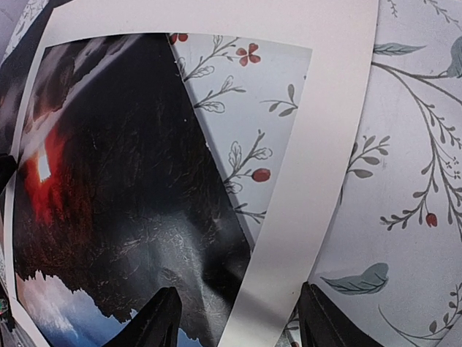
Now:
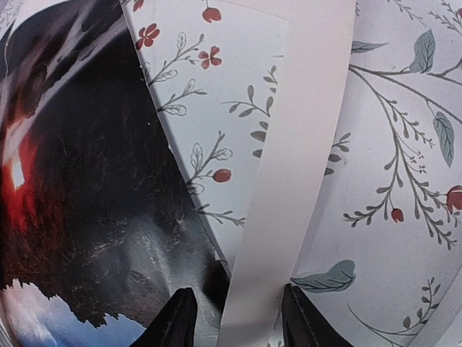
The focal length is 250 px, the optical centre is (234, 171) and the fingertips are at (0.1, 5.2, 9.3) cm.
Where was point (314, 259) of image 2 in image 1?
[350, 261]
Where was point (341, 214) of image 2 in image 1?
[378, 217]
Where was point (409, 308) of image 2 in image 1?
[436, 313]
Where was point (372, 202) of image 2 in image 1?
[408, 206]
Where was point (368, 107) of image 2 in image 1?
[407, 110]
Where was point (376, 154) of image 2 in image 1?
[414, 158]
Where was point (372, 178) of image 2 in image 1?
[409, 182]
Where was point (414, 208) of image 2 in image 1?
[447, 213]
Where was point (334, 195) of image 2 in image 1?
[372, 197]
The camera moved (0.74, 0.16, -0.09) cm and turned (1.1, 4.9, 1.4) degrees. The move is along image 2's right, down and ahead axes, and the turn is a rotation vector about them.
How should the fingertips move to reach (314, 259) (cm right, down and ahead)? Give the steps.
Same point in image 1: (350, 261)
Lens distortion: too large to triangulate
Depth by eye ≈ 9.3 cm
Right of the camera ≈ 3.2 cm
Down from the camera ≈ 3.5 cm
From the fingertips = (right, down, depth) − fingertips = (3.2, 3.5, 9.3) − (0.1, 5.2, 9.3) = (3.1, -1.7, 0.0) cm
Is that point where the fingertips would close? maybe
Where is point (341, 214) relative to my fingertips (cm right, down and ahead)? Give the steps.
Same point in image 1: (378, 217)
Lens distortion: too large to triangulate
Depth by eye ≈ 9.1 cm
Right of the camera ≈ 4.2 cm
Down from the camera ≈ 1.7 cm
From the fingertips = (right, down, depth) − fingertips = (4.2, 1.7, 9.1) − (0.1, 5.2, 9.3) = (4.1, -3.5, -0.2) cm
Is that point where the fingertips would close? no
